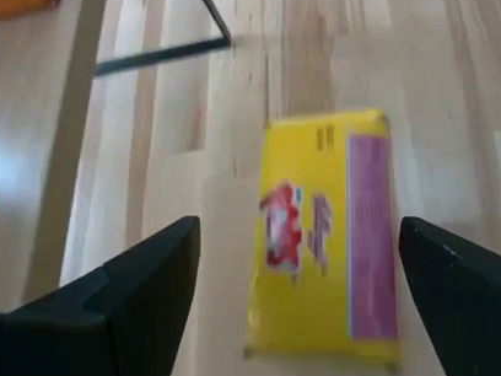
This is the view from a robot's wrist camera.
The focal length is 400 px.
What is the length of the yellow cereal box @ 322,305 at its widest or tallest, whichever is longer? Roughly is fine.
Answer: 7 cm
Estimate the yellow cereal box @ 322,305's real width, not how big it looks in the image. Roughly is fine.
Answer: 4 cm
